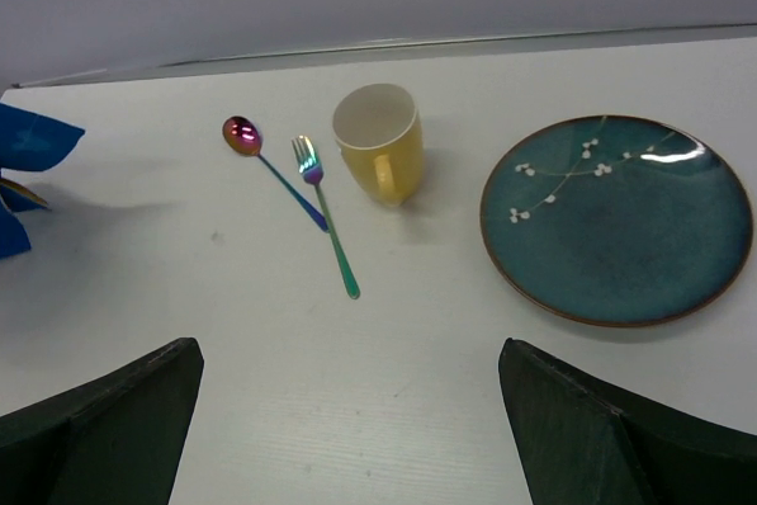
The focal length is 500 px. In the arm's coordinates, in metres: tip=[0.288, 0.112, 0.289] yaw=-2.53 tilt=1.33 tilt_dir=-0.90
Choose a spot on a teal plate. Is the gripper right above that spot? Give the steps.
Teal plate: pixel (619, 217)
Going straight down, the gripper lands at: (441, 464)
Gap right in the picture ≈ 0.175 m
Gap up in the picture ≈ 0.200 m
Picture right, in the arm's axes = (cos(yaw), sin(yaw)) = (cos(-2.53), sin(-2.53)) = (-0.819, -0.574)
Picture up, in the arm's axes = (-sin(yaw), cos(yaw)) = (0.574, -0.819)
Move = gap right × picture right + gap up × picture up = 0.175 × (-0.819, -0.574) + 0.200 × (0.574, -0.819) = (-0.029, -0.264) m
New position = tip + move = (0.288, 0.112) + (-0.029, -0.264) = (0.259, -0.152) m
Distance to move = √((-0.029)² + (-0.264)²) = 0.266 m
Lined up (within 0.02 m)? 0.266 ≥ 0.02, so no
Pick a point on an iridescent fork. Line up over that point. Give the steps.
Iridescent fork: pixel (326, 217)
Going straight down, the gripper lands at: (441, 464)
Gap right in the picture ≈ -0.100 m
Gap up in the picture ≈ 0.249 m
Picture right, in the arm's axes = (cos(yaw), sin(yaw)) = (cos(-2.53), sin(-2.53)) = (-0.819, -0.574)
Picture up, in the arm's axes = (-sin(yaw), cos(yaw)) = (0.574, -0.819)
Move = gap right × picture right + gap up × picture up = -0.100 × (-0.819, -0.574) + 0.249 × (0.574, -0.819) = (0.225, -0.147) m
New position = tip + move = (0.288, 0.112) + (0.225, -0.147) = (0.513, -0.035) m
Distance to move = √(0.225² + (-0.147)²) = 0.269 m
Lined up already (within 0.02 m)? 0.269 ≥ 0.02, so no
